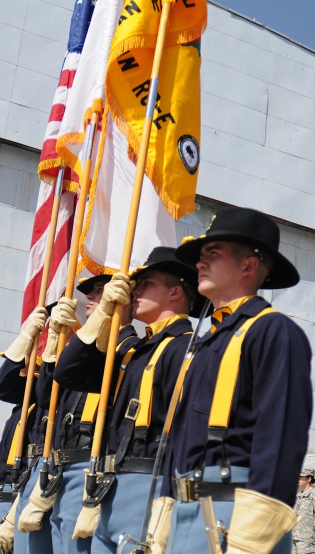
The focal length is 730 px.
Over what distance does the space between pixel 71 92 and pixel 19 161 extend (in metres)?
11.2

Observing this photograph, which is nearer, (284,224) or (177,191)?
(177,191)

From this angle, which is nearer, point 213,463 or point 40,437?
point 213,463

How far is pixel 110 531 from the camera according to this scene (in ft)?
9.12

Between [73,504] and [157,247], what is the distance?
55.2 inches

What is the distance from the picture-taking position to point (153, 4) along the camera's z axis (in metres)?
3.98

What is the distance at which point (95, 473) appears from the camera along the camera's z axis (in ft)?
9.49

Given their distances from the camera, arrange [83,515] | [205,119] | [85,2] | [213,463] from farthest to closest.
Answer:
[205,119], [85,2], [83,515], [213,463]

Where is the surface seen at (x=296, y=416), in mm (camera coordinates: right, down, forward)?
(419, 419, 2155)

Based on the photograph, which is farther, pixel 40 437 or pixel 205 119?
pixel 205 119

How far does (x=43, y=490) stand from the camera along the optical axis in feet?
10.9

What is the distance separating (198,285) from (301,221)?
15.4 meters

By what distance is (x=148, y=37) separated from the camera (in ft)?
12.9

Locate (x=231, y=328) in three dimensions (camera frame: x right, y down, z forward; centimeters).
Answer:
(25, 17, 243)

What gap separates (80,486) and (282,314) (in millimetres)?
1403

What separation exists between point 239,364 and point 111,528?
0.96 m

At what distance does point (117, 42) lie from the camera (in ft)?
12.9

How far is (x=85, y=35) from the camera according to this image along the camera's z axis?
222 inches

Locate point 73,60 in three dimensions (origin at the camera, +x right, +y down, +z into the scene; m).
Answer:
(-0.63, -1.62, 5.68)

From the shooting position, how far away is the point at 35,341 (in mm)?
4331

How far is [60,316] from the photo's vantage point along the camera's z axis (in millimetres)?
3761

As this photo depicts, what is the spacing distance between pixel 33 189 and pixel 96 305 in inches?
490

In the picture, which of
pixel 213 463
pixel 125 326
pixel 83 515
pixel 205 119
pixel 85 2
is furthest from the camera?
pixel 205 119
